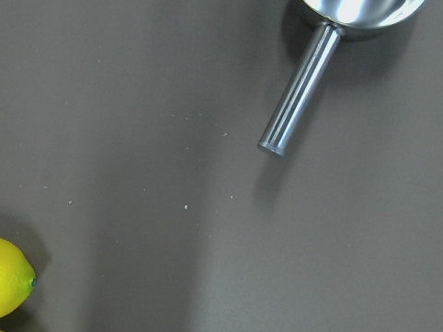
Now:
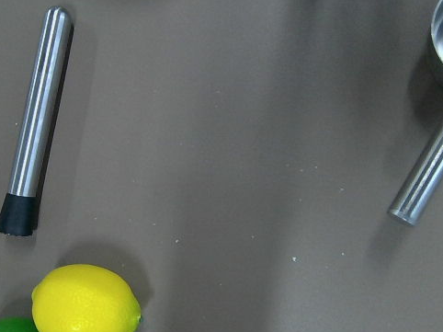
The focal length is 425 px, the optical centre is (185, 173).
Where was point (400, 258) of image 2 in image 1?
[284, 196]
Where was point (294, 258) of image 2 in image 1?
[186, 207]
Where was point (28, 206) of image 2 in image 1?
out of view
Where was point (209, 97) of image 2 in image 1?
[91, 53]
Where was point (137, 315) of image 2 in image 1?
[29, 279]
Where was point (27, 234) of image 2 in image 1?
out of view
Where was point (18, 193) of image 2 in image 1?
out of view
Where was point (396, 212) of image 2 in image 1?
[265, 144]
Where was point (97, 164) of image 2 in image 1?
out of view
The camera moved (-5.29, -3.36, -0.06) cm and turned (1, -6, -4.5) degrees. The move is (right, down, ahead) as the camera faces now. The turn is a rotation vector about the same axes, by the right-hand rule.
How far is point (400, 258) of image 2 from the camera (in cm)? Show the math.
Same point in image 1: (284, 196)
Lens distortion: small
Corrected for the turn = (284, 196) rotated by (-1, 6, 4.5) degrees = (330, 214)
Disparity in x = 330 − 400 = -70 px
Pixels from centre = 330 − 185 = 145 px
Depth = (focal length × move right − pixels from centre × move ahead) / disparity = (425 × (-5.29) − 145 × (-0.06)) / (-70) = (-2248.25 − (-8.7)) / (-70) = -2239.55 / (-70) = 32.0 cm
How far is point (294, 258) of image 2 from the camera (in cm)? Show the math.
Same point in image 1: (186, 207)
Lens distortion: small
Corrected for the turn = (186, 207) rotated by (-1, 6, 4.5) degrees = (228, 216)
Disparity in x = 228 − 294 = -66 px
Pixels from centre = 228 − 185 = 43 px
Depth = (focal length × move right − pixels from centre × move ahead) / disparity = (425 × (-5.29) − 43 × (-0.06)) / (-66) = (-2248.25 − (-2.58)) / (-66) = -2245.67 / (-66) = 34.0 cm
